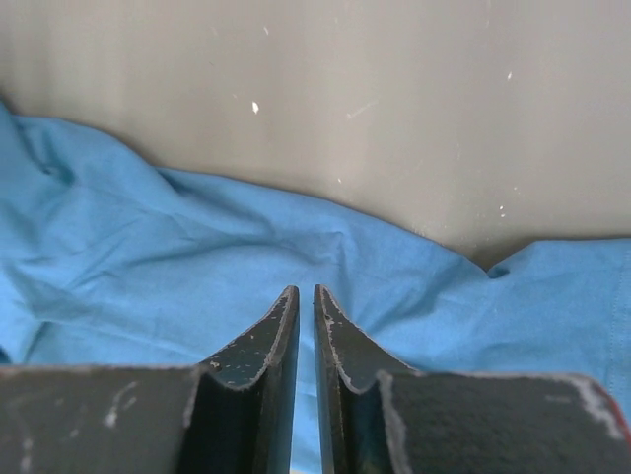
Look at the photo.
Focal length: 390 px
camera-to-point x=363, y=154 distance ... 26.3 cm
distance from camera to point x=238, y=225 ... 27.1 cm
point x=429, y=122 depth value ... 25.4 cm
